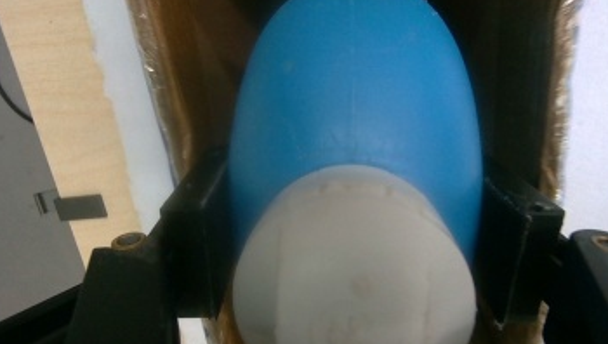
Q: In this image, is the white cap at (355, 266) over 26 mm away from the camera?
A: Yes.
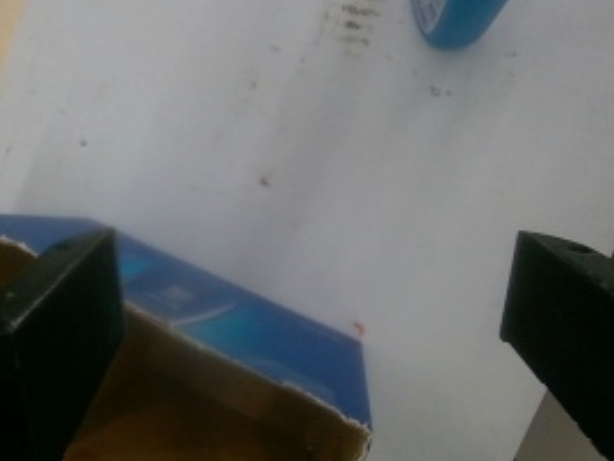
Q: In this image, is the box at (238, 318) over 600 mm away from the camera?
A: No.
